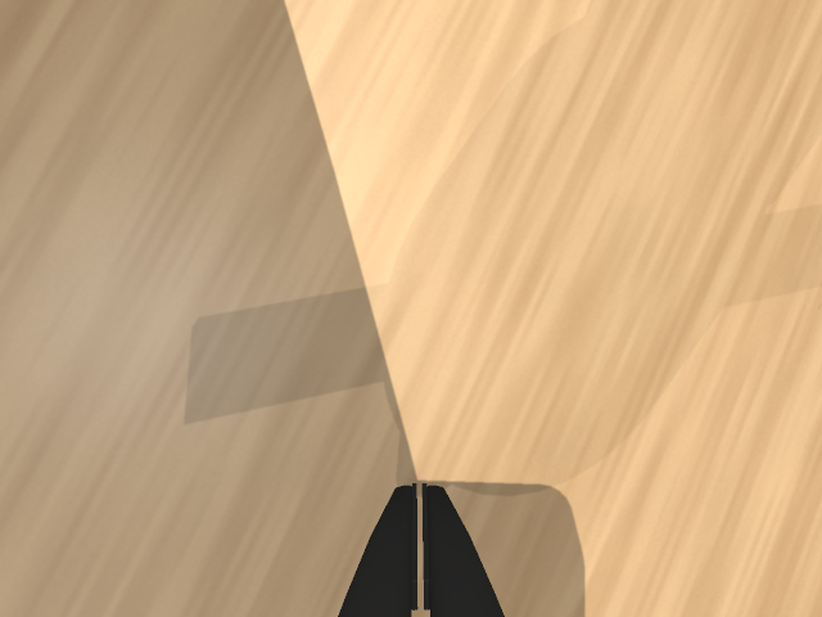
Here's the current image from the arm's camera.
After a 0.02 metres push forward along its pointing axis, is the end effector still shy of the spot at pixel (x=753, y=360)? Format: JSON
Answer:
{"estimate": true}
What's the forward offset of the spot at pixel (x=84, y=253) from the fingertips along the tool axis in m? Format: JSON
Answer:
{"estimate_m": 0.007}
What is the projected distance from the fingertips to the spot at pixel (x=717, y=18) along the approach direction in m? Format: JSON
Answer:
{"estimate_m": 0.061}
